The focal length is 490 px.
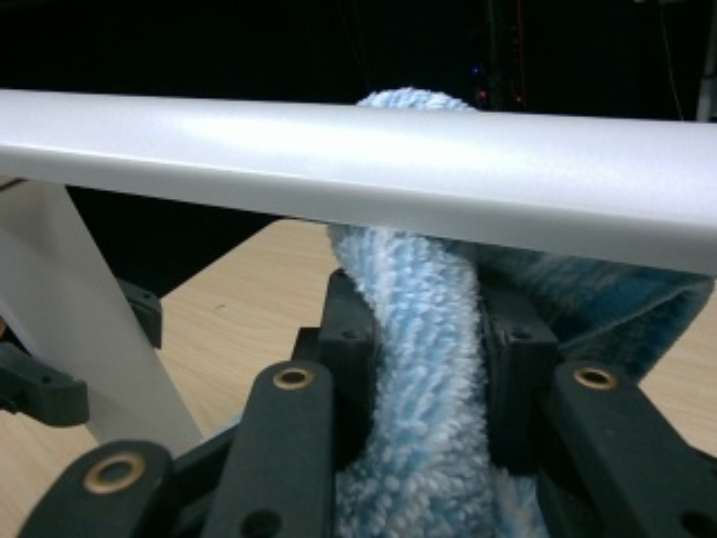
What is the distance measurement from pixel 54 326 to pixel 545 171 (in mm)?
175

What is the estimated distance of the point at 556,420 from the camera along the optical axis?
0.220 feet

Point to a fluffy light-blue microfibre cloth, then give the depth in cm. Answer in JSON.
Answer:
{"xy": [424, 379], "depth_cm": 7.6}

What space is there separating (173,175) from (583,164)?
8.4cm

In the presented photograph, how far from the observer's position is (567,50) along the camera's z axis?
180.6 cm

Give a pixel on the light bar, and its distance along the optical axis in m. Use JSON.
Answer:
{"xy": [402, 169], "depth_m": 0.094}

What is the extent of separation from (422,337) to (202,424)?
17.01 inches

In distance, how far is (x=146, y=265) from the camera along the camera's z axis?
51.93 inches

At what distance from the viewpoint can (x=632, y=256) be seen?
0.070m

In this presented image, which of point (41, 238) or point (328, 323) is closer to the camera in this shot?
point (328, 323)

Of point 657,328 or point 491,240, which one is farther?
point 657,328

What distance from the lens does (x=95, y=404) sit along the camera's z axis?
194 millimetres

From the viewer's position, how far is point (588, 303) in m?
0.095

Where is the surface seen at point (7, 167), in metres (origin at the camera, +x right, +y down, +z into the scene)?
(-0.075, -0.022, 0.105)

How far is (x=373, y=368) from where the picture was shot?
7.8cm

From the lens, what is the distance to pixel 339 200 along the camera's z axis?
0.088 metres

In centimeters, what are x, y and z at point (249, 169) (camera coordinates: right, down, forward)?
(-2.3, -2.1, 10.3)

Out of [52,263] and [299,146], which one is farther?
[52,263]

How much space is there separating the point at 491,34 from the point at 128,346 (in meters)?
2.187
